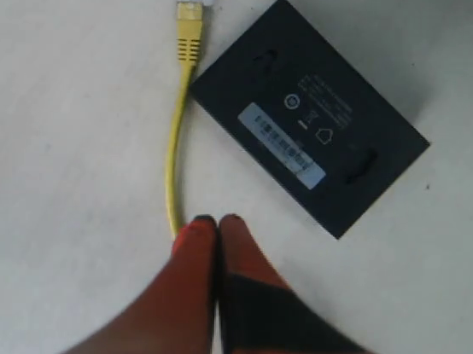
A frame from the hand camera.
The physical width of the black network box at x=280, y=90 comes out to 52mm.
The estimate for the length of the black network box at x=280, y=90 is 82mm.
